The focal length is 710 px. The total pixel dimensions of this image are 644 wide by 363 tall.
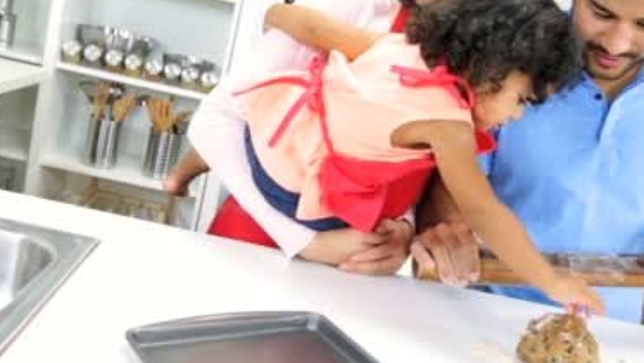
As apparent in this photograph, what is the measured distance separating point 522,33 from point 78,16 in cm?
223

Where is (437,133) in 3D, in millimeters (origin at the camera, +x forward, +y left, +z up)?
(1009, -165, 68)

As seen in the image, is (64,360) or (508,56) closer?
(64,360)

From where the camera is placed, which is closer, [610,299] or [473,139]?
[473,139]

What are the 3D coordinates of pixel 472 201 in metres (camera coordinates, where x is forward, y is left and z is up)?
(1.01, -0.22, -0.03)

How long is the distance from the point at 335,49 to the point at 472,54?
0.24 m

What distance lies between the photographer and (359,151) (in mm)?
1081

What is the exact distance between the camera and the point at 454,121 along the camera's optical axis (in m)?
1.01

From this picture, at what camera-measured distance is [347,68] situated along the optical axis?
1.09 meters

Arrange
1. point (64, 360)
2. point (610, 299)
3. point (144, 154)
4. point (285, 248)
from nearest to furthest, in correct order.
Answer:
point (64, 360)
point (285, 248)
point (610, 299)
point (144, 154)

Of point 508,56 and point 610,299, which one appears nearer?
point 508,56

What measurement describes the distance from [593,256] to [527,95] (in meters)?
0.27

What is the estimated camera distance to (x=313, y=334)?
920 mm

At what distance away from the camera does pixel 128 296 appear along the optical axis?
0.89 meters

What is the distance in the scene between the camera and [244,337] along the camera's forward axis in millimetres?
867

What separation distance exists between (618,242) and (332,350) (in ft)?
2.63

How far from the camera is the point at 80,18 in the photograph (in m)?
2.82

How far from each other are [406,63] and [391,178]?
0.60ft

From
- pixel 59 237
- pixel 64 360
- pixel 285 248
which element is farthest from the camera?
pixel 285 248

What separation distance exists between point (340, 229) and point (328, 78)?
0.84 ft

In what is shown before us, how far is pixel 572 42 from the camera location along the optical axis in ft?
3.43

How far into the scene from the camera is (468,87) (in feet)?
3.46

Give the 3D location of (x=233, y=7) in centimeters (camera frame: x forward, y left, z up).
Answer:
(290, 36, 71)
